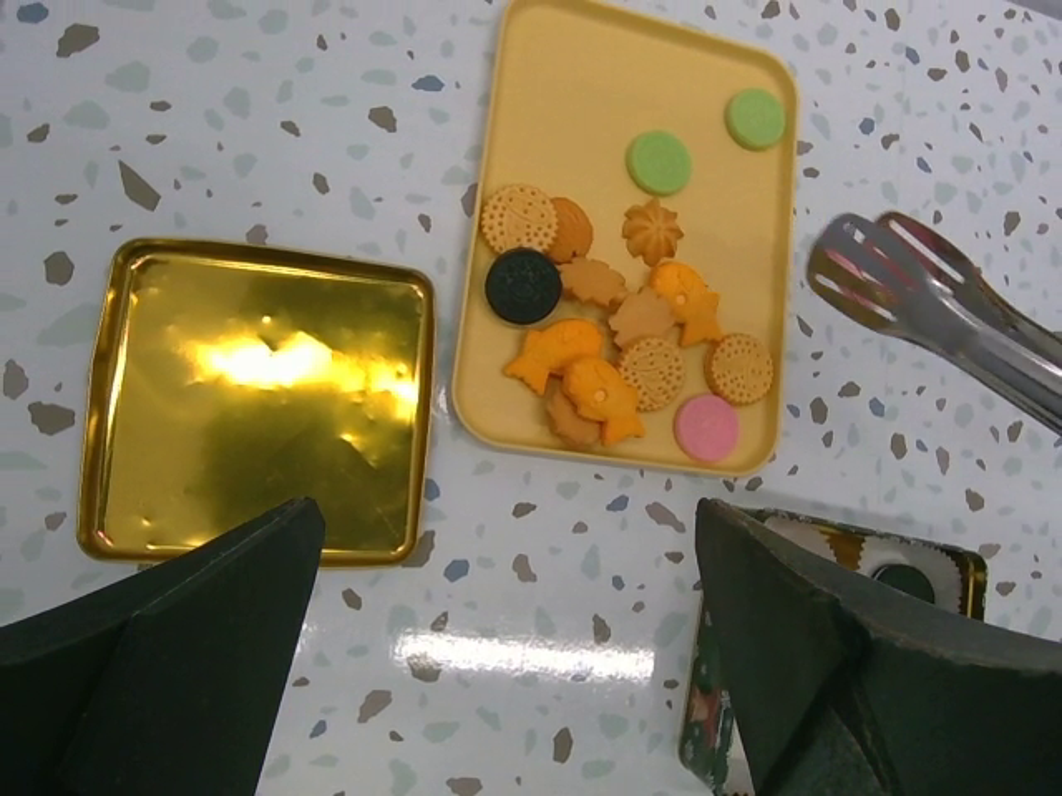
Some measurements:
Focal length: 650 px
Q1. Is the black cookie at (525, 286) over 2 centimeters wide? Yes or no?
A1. Yes

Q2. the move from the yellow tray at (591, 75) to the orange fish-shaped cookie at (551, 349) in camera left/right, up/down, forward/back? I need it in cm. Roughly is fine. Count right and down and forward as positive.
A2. (-3, 19, -5)

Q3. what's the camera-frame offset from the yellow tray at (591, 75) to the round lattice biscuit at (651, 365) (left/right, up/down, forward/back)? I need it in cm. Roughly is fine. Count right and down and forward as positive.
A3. (3, 20, -3)

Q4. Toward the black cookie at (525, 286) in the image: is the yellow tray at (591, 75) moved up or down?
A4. down

